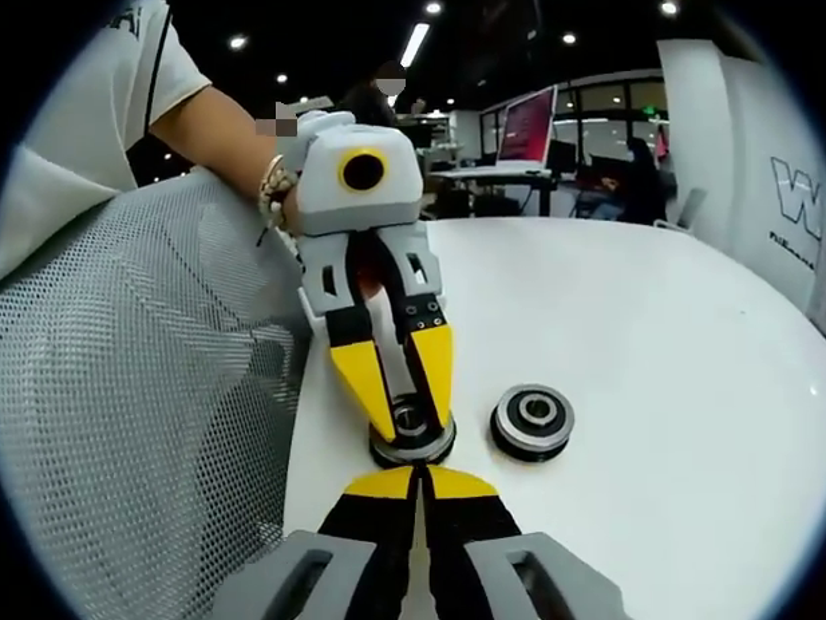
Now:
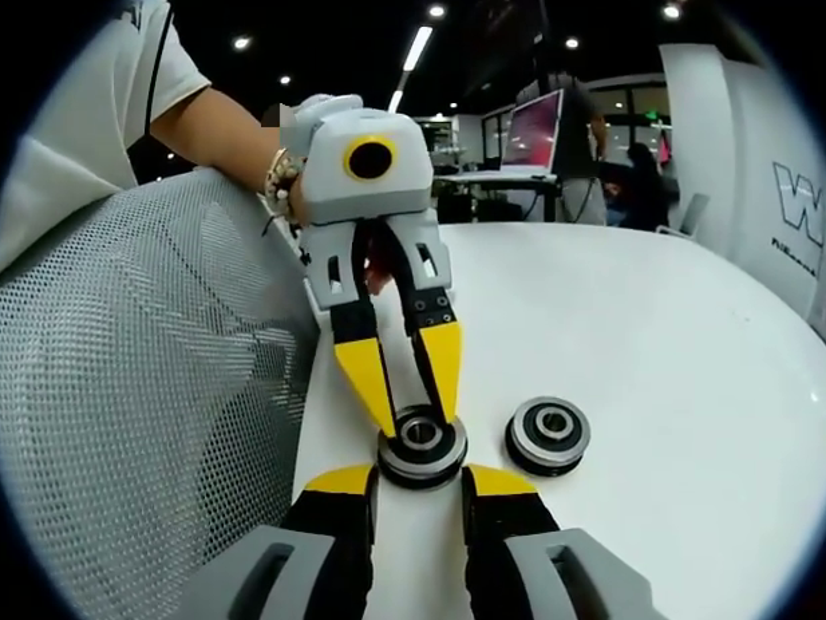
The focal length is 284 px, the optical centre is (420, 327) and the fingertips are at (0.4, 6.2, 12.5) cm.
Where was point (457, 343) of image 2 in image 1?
[448, 346]
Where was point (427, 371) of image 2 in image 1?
[419, 371]
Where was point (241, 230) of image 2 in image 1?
[238, 231]
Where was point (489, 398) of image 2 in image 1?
[477, 385]
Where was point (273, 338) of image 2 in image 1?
[269, 337]
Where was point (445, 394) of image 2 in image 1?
[437, 393]
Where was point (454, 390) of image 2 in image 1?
[447, 389]
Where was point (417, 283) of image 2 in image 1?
[407, 290]
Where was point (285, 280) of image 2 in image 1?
[281, 280]
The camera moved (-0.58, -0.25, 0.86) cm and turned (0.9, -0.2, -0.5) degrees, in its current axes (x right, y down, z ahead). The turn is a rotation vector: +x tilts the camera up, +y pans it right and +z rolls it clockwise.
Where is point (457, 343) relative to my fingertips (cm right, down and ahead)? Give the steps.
Match in image 1: (448, 346)
Lens distortion: small
Corrected for the turn = (448, 346) rotated by (-0.9, 0.2, 0.5) degrees = (449, 351)
Parallax in x = 449 − 457 = -8 px, too small to triangulate
Depth by eye ≈ 13.8 cm
Right of the camera = (x − centre x) × depth / focal length = (457 − 420) × 13.8 / 284 = 1.8 cm
Down from the camera = (y − centre y) × depth / focal length = (343 − 327) × 13.8 / 284 = 0.8 cm
From the fingertips = (right, down, depth) − fingertips = (1.8, 0.8, 13.8) − (0.4, 6.2, 12.5) = (1.4, -5.4, 1.3) cm
Between the fingers? no
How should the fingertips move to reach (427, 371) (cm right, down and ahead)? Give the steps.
Match in image 1: (419, 371)
Lens distortion: small
Corrected for the turn = (419, 371) rotated by (-0.9, 0.2, 0.5) degrees = (420, 376)
Parallax in x = 420 − 427 = -7 px, too small to triangulate
Depth by eye ≈ 13.9 cm
Right of the camera = (x − centre x) × depth / focal length = (427 − 420) × 13.9 / 284 = 0.3 cm
Down from the camera = (y − centre y) × depth / focal length = (371 − 327) × 13.9 / 284 = 2.2 cm
From the fingertips = (right, down, depth) − fingertips = (0.3, 2.2, 13.9) − (0.4, 6.2, 12.5) = (-0.1, -4.0, 1.4) cm
Between the fingers? no
